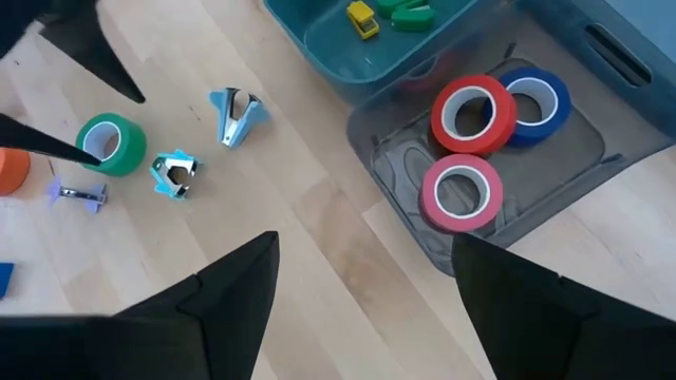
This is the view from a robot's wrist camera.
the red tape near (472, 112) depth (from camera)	30.2 centimetres
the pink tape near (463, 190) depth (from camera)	29.8 centimetres
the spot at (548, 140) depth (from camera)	29.3 centimetres
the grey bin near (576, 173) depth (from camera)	28.3 centimetres
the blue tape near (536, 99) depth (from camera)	29.3 centimetres
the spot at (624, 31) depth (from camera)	22.9 centimetres
